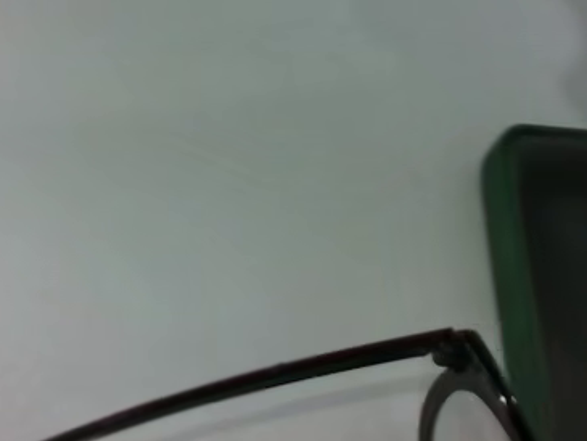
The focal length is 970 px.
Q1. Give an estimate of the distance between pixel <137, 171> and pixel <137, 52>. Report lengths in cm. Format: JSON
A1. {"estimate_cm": 3.4}

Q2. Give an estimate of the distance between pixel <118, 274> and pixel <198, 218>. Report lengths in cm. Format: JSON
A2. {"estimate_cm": 2.3}

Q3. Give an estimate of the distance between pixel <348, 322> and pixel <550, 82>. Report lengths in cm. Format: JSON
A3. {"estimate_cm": 9.5}

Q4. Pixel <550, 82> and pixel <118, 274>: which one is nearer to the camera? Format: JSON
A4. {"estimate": "pixel <118, 274>"}

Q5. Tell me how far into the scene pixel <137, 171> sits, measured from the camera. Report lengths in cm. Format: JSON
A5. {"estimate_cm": 23.6}

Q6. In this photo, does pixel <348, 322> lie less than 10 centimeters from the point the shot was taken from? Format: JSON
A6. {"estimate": false}

